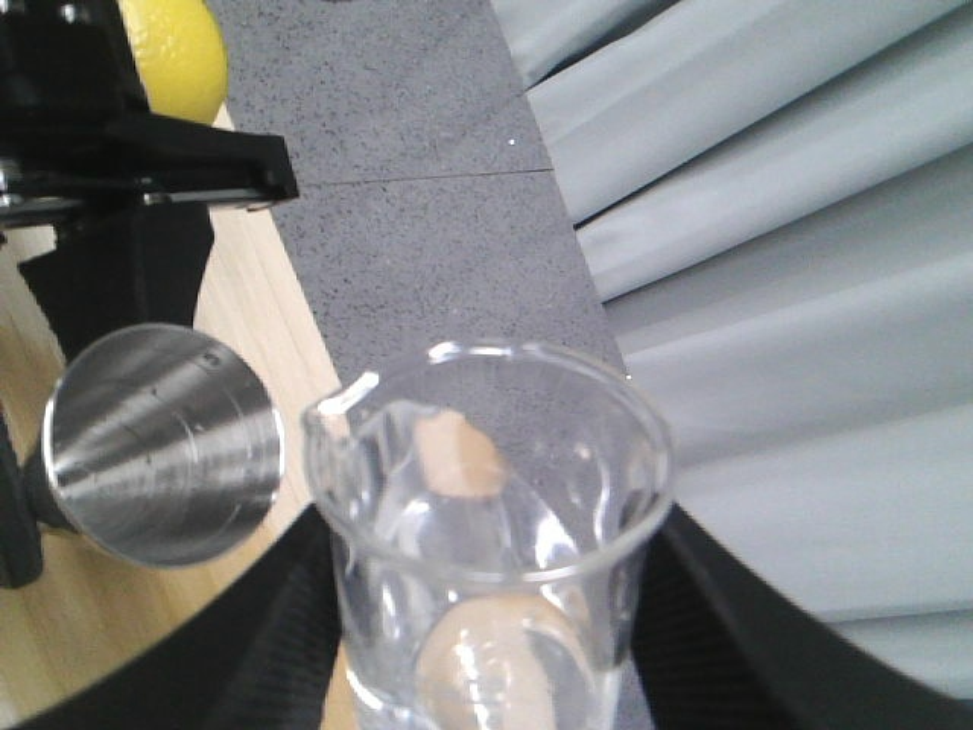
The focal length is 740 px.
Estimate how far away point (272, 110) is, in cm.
40.3
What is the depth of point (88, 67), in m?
0.144
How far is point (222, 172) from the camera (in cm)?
19.8
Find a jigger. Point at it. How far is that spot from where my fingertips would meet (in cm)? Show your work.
Where the fingertips would meet: at (496, 551), depth ≈ 11.7 cm
Jigger: at (157, 463), depth ≈ 14.9 cm
Ahead = object depth − fingertip depth = 14.9 − 11.7 = 3.2 cm
Right of the fingertips ≈ -6.7 cm
Down from the fingertips ≈ -0.9 cm
Total distance = √(ahead² + right² + down²) = √(3.2² + (-6.7)² + (-0.9)²) = 7.5 cm
